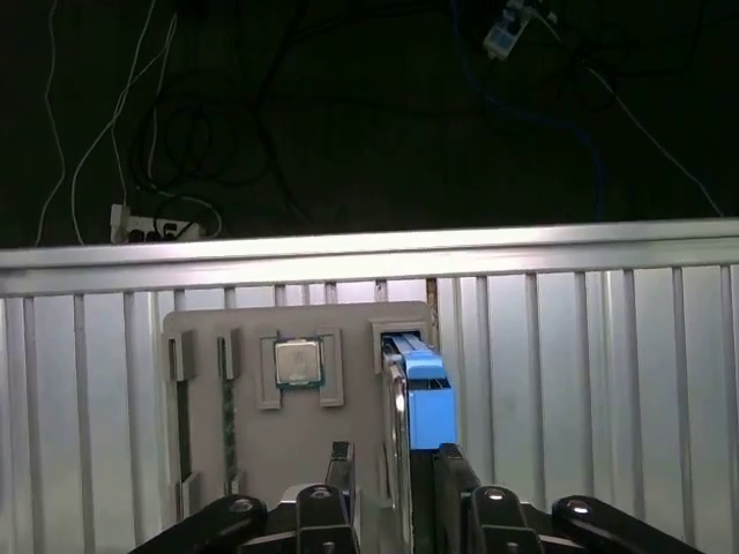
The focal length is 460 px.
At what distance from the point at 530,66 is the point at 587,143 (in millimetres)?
256

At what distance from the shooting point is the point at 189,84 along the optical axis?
1.20 m

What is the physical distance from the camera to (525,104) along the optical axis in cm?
120.9

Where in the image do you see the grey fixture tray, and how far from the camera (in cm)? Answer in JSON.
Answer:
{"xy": [288, 451], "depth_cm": 35.1}

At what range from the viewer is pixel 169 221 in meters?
1.17

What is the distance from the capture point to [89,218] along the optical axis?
119.0cm

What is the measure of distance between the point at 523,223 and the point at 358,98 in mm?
546

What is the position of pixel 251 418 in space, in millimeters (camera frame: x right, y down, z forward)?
(-91, 105, 351)

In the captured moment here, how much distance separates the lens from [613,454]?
364mm

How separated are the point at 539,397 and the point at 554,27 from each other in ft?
3.94

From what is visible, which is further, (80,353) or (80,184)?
(80,184)

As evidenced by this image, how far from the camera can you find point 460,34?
1.20 meters

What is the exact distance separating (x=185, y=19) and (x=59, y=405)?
1186 mm

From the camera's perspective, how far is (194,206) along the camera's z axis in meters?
1.19

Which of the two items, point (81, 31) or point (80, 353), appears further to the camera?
point (81, 31)

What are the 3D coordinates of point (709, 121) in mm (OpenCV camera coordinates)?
(923, -437, 1225)

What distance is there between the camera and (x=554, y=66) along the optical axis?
1210 millimetres

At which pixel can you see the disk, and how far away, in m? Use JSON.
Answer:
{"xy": [424, 404], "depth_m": 0.202}
